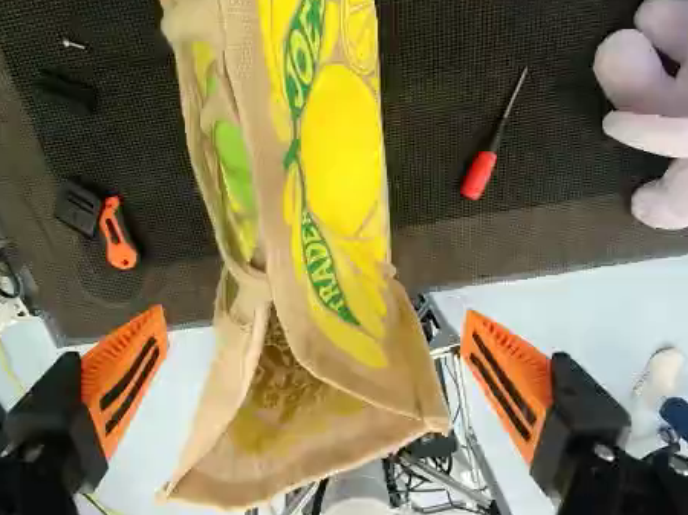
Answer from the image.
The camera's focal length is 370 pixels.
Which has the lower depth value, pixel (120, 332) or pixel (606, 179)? pixel (120, 332)
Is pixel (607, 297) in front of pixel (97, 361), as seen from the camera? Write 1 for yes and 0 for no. 0
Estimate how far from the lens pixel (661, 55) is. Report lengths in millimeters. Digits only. 442
